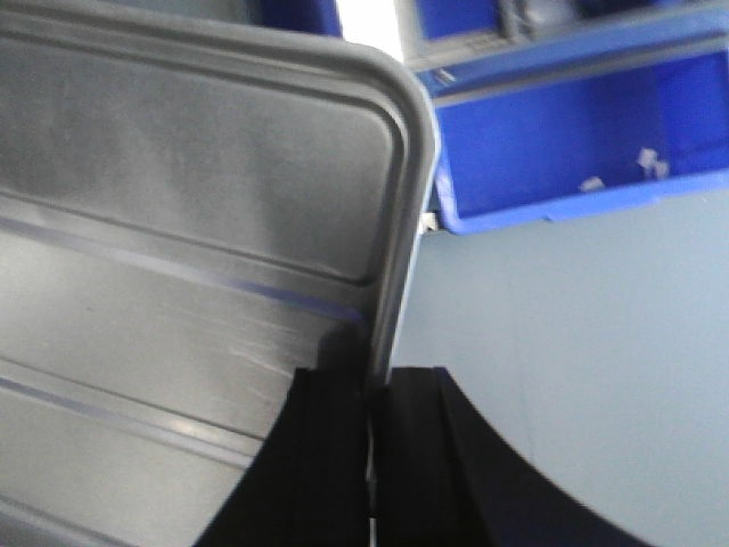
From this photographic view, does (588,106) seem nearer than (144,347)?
No

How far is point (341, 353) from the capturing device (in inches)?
4.93

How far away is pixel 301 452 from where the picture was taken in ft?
0.269

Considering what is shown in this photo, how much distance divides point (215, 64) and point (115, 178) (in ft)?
0.125

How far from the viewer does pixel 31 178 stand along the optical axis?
0.140m

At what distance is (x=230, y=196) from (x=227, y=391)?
5.0cm

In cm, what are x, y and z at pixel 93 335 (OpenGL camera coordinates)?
(-7.1, -2.1, -14.9)

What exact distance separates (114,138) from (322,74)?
5.4 cm

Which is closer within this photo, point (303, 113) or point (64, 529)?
point (303, 113)

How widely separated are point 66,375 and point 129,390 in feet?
0.064

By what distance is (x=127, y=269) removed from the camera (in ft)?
0.465

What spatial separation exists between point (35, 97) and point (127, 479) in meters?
0.103

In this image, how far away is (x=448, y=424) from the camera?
0.291 feet

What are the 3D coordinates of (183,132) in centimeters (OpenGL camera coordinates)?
(-4.0, 2.7, -12.7)

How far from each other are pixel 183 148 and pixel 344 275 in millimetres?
46

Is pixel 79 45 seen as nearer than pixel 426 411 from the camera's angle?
No

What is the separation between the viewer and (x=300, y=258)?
0.128 metres

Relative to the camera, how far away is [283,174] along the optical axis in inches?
4.87

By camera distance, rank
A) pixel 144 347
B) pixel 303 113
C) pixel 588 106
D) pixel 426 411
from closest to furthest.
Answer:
pixel 426 411
pixel 303 113
pixel 144 347
pixel 588 106

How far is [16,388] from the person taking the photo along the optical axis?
0.525 feet

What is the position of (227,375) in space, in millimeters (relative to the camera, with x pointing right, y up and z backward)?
(-34, -30, -141)

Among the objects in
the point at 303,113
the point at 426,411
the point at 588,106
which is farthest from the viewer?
the point at 588,106

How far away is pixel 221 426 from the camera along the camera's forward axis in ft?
0.479
